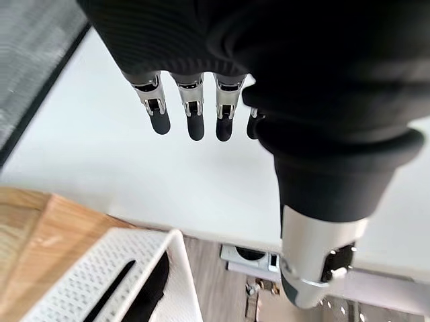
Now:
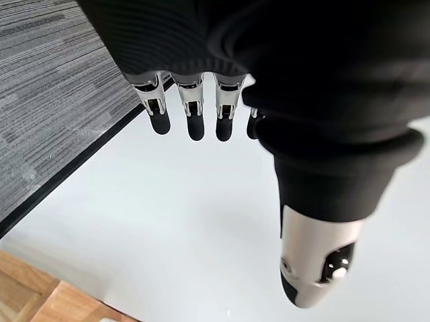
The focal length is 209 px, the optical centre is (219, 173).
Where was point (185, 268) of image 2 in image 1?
[178, 173]
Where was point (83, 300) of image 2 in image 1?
[85, 212]
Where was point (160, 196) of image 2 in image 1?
[140, 112]
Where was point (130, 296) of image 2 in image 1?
[130, 204]
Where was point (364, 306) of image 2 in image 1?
hidden
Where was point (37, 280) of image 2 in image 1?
[32, 199]
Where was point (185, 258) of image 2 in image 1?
[176, 164]
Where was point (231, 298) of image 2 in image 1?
[225, 189]
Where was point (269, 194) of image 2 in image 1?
hidden
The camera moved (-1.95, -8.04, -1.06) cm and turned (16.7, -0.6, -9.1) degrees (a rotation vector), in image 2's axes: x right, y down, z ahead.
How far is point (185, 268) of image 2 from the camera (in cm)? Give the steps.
Same point in image 1: (178, 173)
Lens distortion: small
Corrected for the turn = (178, 173) rotated by (-16.7, 0.6, 9.1) degrees = (174, 229)
Shift in y = 229 - 268 = -39 px
Pixels from centre = 229 - 173 = 56 px
Depth = (focal length * move down - pixels from centre * move ahead) / shift = (209 * (-8.04) - 56 * (-1.06)) / (-39) = (-1680.36 - (-59.36)) / (-39) = -1621 / (-39) = 41.6 cm
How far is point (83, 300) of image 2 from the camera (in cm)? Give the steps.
Same point in image 1: (85, 212)
Lens distortion: small
Corrected for the turn = (85, 212) rotated by (-16.7, 0.6, 9.1) degrees = (67, 255)
Shift in y = 255 - 300 = -45 px
Pixels from centre = 255 - 173 = 82 px
Depth = (focal length * move down - pixels from centre * move ahead) / shift = (209 * (-8.04) - 82 * (-1.06)) / (-45) = (-1680.36 - (-86.92)) / (-45) = -1593.44 / (-45) = 35.4 cm
